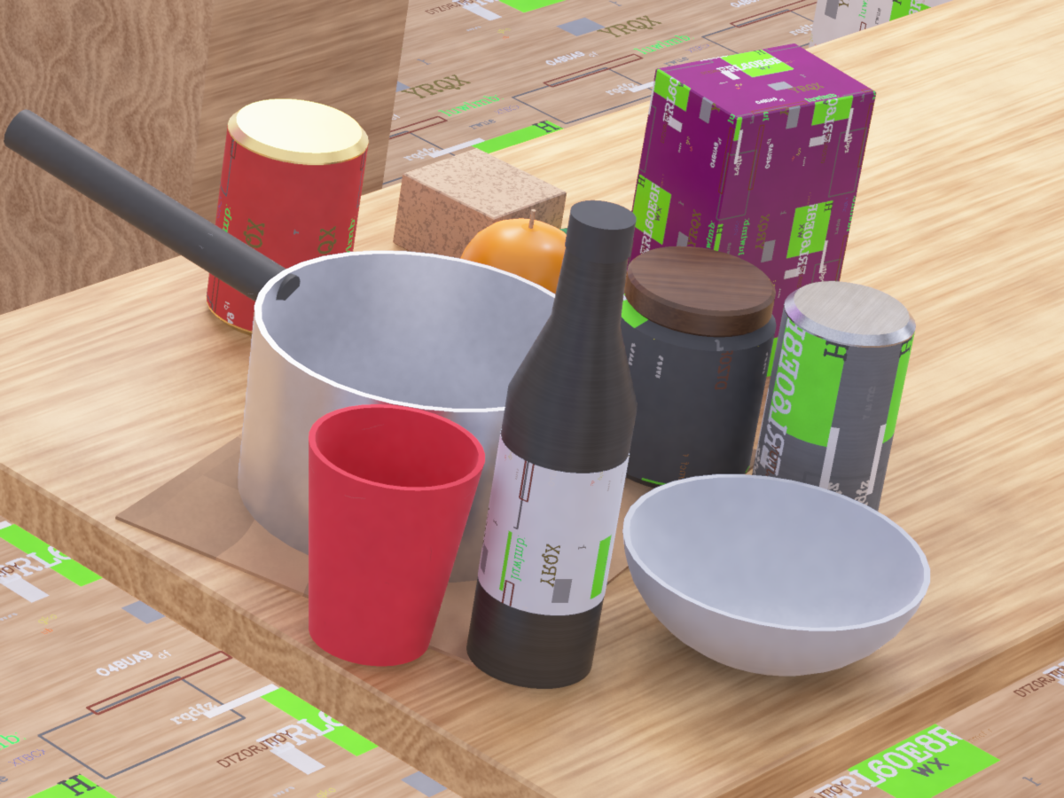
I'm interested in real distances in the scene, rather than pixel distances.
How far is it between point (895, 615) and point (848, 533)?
0.340ft

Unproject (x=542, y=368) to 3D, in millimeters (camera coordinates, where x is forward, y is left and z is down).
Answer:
(2050, -5, -14)

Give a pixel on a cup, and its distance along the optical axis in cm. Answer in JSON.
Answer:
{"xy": [385, 528], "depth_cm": 206.3}

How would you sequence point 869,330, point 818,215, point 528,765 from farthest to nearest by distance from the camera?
point 818,215 → point 869,330 → point 528,765

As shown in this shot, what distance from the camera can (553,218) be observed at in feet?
8.233

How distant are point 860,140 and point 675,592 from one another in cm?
38.0

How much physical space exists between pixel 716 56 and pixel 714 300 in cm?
232.8

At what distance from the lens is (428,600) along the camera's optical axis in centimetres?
209.8

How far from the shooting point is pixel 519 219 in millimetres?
2416

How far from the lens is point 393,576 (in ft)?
6.820

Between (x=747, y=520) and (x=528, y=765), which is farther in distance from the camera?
(x=747, y=520)

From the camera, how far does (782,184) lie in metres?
2.375

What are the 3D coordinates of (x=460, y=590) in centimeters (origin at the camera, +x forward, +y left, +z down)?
(218.1, 3.4, 9.2)

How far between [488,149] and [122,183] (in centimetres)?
202.8

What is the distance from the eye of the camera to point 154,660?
3.377m

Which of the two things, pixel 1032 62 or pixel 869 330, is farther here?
pixel 1032 62

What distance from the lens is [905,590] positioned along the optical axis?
7.156 feet

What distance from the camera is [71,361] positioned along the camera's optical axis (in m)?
2.338
